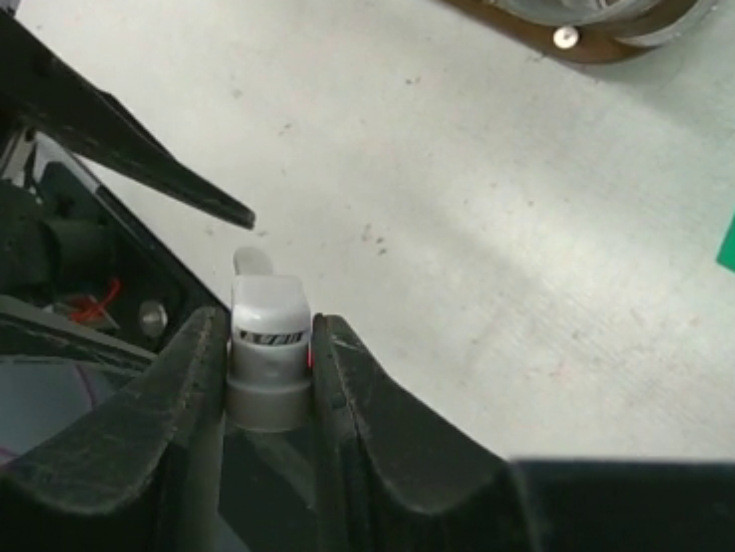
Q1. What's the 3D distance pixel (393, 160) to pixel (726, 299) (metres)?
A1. Just about 0.204 metres.

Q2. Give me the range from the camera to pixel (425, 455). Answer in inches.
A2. Roughly 3.2 inches.

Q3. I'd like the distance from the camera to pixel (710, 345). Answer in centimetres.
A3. Around 41.7 centimetres.

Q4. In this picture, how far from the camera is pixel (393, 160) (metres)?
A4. About 0.503 metres.

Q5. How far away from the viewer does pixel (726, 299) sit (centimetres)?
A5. Approximately 41.1 centimetres.

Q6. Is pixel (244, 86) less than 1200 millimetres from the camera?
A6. yes

